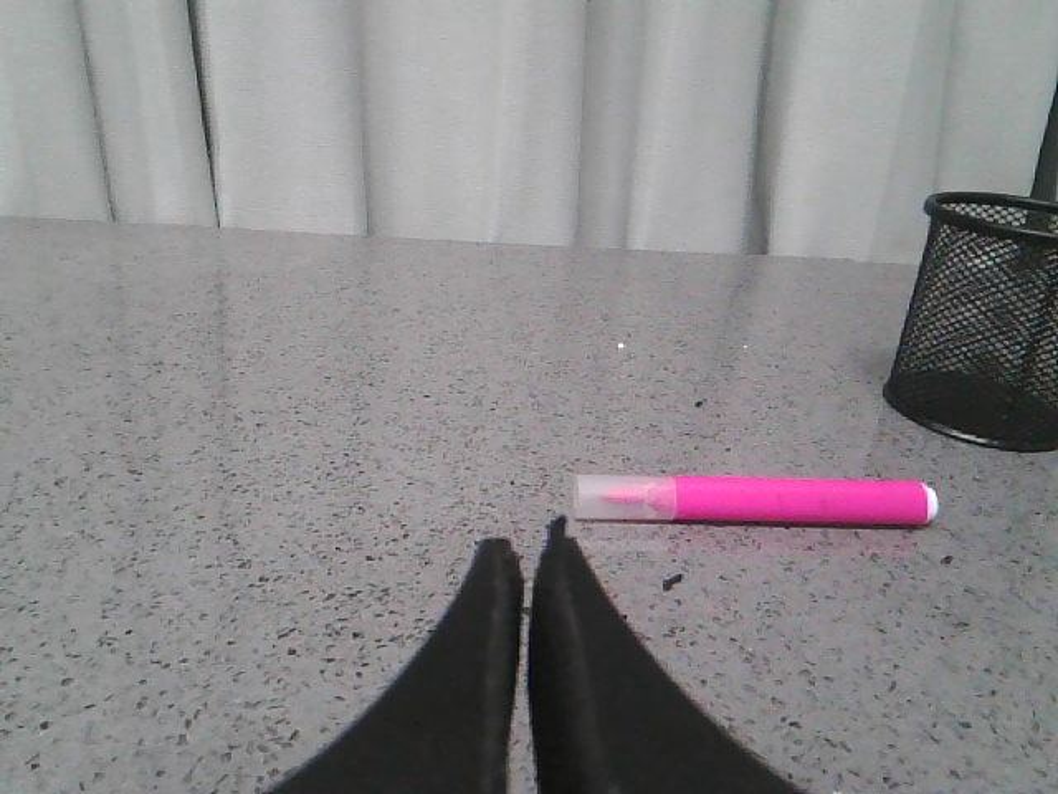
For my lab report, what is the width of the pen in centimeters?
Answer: Approx. 1.5 cm
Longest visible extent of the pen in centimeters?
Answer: Approx. 13.1 cm
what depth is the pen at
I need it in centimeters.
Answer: Approx. 28.5 cm
